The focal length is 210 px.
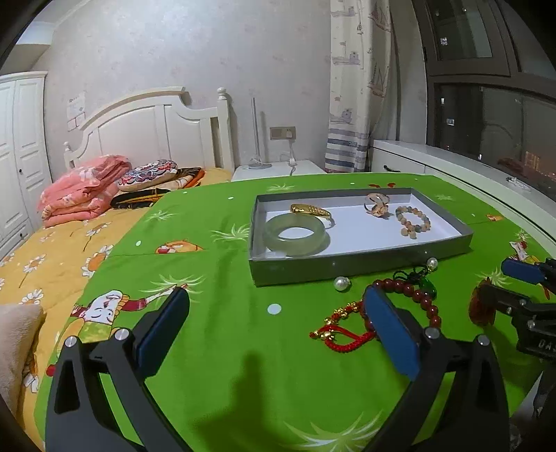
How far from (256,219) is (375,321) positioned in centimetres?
21.3

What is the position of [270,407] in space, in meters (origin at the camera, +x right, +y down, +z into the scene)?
(-0.004, 0.115, 0.103)

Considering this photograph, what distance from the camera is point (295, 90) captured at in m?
1.212

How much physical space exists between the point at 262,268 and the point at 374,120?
3.230 ft

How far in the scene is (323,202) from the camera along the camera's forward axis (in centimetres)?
34.3

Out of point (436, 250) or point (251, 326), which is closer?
point (251, 326)

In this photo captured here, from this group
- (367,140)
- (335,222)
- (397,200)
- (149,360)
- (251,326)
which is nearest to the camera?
(149,360)

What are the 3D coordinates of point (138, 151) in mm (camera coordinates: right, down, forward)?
(-1005, -562, 1239)

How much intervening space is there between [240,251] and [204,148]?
1.272 m

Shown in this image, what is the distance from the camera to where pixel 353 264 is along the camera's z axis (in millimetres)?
198

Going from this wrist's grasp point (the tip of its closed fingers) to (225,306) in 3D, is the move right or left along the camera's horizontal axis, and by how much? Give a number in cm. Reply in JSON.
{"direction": "left", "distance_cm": 4.7}

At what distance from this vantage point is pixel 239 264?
237 mm

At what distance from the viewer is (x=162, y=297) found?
0.189 m

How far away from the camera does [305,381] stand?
119 mm

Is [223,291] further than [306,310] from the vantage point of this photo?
Yes

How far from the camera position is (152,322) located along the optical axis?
0.241ft

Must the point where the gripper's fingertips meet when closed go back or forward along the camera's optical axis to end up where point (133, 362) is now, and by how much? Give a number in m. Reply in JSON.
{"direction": "back", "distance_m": 0.077}

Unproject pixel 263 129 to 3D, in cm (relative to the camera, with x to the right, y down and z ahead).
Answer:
(-8.9, -66.5, 132.4)

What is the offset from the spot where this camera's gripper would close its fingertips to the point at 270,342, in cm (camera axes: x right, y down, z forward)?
(-0.5, 5.4, 2.0)

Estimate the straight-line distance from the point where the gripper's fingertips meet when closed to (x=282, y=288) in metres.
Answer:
0.075

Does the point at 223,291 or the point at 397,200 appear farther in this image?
the point at 397,200

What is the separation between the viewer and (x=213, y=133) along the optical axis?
1.277 metres

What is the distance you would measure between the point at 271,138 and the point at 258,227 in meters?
1.246

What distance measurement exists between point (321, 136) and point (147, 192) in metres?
1.157

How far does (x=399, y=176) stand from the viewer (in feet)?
1.659

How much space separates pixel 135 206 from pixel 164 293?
3.220ft

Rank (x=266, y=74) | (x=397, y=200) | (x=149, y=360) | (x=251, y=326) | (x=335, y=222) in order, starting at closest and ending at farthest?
(x=149, y=360)
(x=251, y=326)
(x=335, y=222)
(x=397, y=200)
(x=266, y=74)
